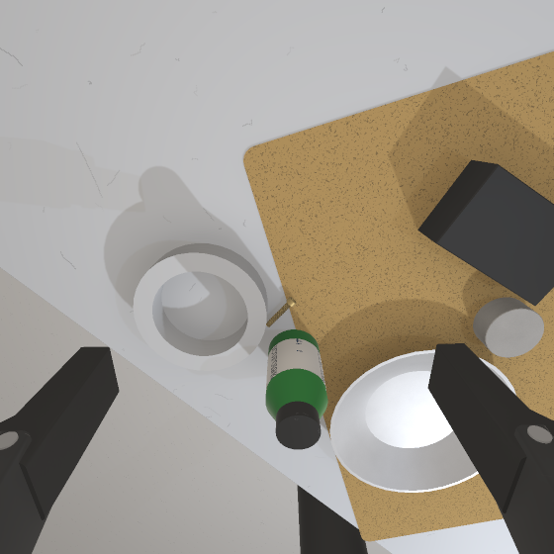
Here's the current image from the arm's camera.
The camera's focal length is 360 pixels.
(1) Give the depth of the bolt @ (281, 311) relative to the camera.
A) 0.147 meters B) 0.301 meters
Solution: B
(2) Work out how far the bottle @ (296, 389) is from the camera's viewpoint.
A) 0.153 meters B) 0.248 meters C) 0.094 meters D) 0.058 meters
Solution: B
(3) If I drew a straight line from the cylinder @ (507, 326) to the bolt @ (281, 311), how long would it be?
A) 0.183 meters B) 0.360 meters C) 1.401 meters D) 0.710 meters
Solution: A
(4) Can you measure the plate @ (400, 428) to the bottle @ (296, 389)?
A) 0.165 meters B) 0.089 meters
Solution: A
(5) i need the depth for the cylinder @ (507, 326)
A) 0.891 meters B) 0.505 meters C) 1.571 meters D) 0.286 meters
Solution: D
(6) If I'm looking through this camera, how far away is the plate @ (400, 428)?
A) 0.351 meters B) 0.519 meters
Solution: A
(7) Estimate depth: the box @ (498, 229).
A) 0.450 meters B) 0.241 meters
Solution: B
(8) Determine the distance from the box @ (498, 229) to the point at (428, 488).
A) 0.266 meters B) 0.474 meters
Solution: A
